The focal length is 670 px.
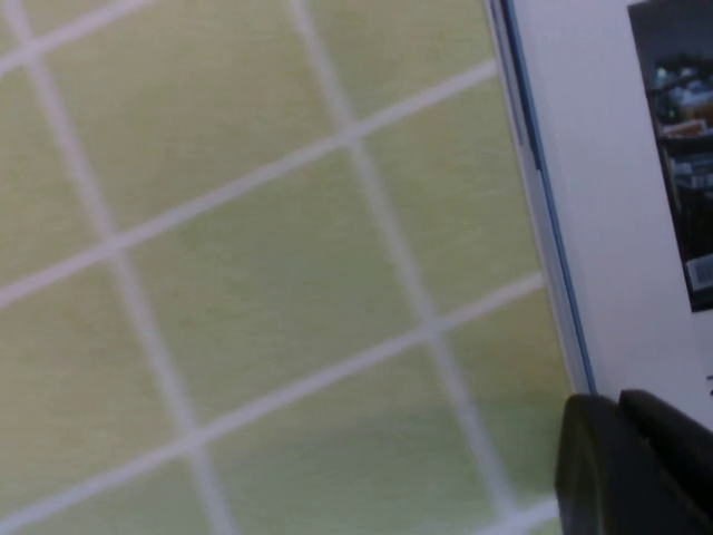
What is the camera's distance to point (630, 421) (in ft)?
0.328

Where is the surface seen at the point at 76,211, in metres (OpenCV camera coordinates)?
(-0.059, -0.014, 0.144)

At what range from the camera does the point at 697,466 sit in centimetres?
8.8

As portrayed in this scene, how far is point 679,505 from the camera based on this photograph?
0.078m

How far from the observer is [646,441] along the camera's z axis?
96 millimetres

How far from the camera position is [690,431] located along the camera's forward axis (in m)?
0.096

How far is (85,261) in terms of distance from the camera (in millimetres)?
144

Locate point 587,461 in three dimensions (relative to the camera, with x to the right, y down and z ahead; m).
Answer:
(0.033, 0.026, 0.096)

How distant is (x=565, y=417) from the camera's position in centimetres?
11.3

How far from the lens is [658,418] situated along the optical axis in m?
0.100

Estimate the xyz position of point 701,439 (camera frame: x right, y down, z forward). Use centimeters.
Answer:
(4.8, 2.2, 9.3)

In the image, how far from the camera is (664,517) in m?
0.075
